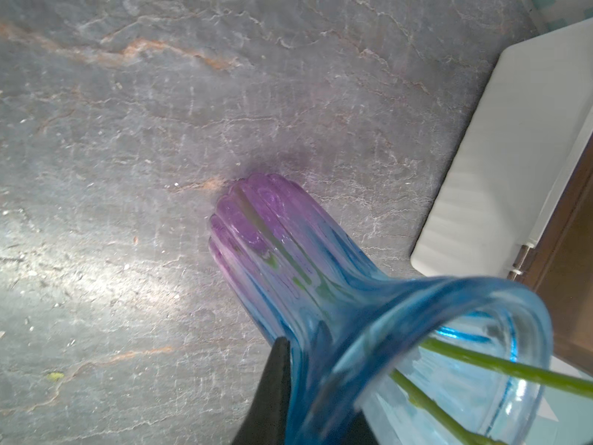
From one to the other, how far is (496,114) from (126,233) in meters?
0.44

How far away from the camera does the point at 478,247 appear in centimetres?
28.3

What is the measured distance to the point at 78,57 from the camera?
184 millimetres

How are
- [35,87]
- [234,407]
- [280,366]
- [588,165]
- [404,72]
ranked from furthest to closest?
[234,407], [404,72], [588,165], [35,87], [280,366]

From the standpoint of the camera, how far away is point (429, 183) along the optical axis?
0.35m

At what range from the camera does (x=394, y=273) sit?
0.37 meters

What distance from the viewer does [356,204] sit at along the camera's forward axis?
314 millimetres

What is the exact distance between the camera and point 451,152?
35.5 centimetres

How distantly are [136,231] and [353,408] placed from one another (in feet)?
0.77

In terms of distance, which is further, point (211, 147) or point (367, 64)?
point (367, 64)

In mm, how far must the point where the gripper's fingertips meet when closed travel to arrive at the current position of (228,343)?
230

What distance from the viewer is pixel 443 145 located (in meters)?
0.34

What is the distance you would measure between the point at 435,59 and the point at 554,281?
262mm

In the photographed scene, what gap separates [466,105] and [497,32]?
3.87 inches

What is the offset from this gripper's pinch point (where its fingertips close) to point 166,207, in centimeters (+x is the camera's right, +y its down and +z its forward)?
(-12.3, -6.1, 13.6)

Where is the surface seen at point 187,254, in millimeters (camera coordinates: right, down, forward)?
(-109, 30, 251)

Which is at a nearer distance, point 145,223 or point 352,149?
point 145,223

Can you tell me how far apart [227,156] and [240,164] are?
0.046 ft

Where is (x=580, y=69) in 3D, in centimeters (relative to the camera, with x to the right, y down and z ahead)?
(29.3, -14.6, 24.8)

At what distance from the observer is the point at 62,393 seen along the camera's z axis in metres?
0.24

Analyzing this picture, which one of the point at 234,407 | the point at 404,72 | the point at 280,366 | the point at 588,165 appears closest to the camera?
the point at 280,366

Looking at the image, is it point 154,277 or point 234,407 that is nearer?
point 154,277

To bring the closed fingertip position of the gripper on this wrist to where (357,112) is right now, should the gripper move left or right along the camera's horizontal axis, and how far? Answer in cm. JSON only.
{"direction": "right", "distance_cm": 6.8}

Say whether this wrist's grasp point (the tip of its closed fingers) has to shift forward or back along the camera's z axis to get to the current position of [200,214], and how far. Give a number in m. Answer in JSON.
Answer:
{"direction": "forward", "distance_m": 0.149}

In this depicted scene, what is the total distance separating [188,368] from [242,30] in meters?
0.33

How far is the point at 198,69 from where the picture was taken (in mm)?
214

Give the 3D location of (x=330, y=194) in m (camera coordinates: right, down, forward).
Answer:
(0.040, -0.031, 0.296)
